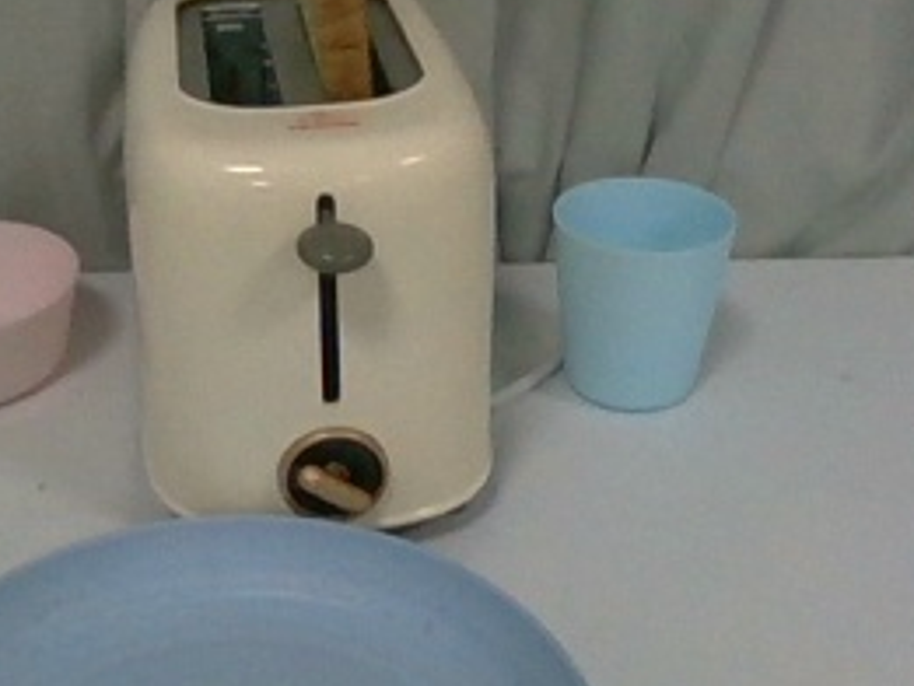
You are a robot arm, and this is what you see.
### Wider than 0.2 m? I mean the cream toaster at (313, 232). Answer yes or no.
No

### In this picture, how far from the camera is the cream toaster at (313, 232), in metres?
About 0.447 m from the camera.

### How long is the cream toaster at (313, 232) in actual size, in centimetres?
It's about 18.0 cm long.

